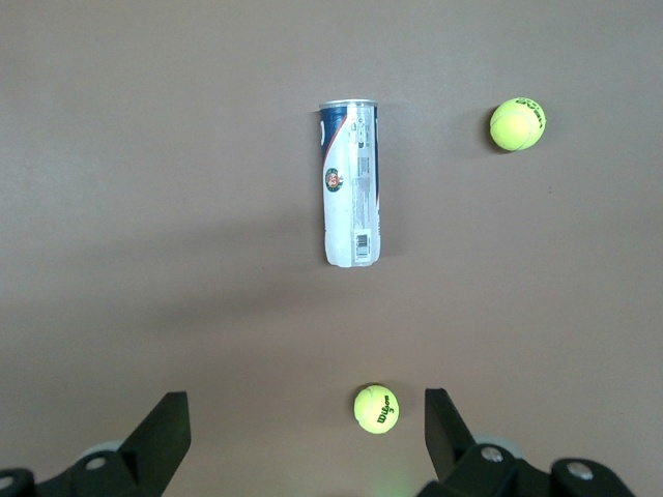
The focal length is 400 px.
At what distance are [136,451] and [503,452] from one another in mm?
101

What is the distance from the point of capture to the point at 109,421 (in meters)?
0.643

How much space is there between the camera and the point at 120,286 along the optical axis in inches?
23.43

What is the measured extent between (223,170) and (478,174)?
1.181 ft

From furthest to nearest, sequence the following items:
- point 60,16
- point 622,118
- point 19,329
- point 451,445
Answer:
point 19,329 > point 622,118 > point 60,16 > point 451,445

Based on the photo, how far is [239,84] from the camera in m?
0.537

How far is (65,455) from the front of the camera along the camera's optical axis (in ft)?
2.148

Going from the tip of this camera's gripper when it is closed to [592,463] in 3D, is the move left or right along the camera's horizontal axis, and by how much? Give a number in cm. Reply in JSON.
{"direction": "right", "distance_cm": 7.4}

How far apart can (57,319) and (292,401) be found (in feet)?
1.253

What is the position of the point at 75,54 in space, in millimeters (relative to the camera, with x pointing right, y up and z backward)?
(-342, 259, -525)

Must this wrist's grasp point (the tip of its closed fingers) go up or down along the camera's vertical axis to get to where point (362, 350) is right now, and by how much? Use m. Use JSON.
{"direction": "down", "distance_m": 0.096}

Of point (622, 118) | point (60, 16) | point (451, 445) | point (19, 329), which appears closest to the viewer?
point (451, 445)

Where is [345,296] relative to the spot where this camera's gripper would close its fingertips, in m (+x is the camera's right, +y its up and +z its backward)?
(0.028, -0.010, -0.441)

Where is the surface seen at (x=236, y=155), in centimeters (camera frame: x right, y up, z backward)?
(-13.5, 13.1, -55.7)

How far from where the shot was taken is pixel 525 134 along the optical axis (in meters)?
0.502

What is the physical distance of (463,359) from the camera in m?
0.631

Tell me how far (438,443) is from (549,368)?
605 millimetres

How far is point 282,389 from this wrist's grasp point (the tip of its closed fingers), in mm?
505

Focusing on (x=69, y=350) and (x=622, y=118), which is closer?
(x=622, y=118)

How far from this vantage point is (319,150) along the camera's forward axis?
1.830 ft

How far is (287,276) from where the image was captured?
59.7cm

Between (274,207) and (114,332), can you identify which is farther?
(114,332)

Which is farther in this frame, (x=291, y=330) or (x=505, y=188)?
(x=291, y=330)

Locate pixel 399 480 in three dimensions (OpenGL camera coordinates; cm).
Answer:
(11.2, -39.4, -67.8)

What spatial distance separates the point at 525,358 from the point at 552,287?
0.400 feet

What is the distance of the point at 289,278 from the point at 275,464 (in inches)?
12.83

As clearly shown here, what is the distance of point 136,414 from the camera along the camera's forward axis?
0.642 metres
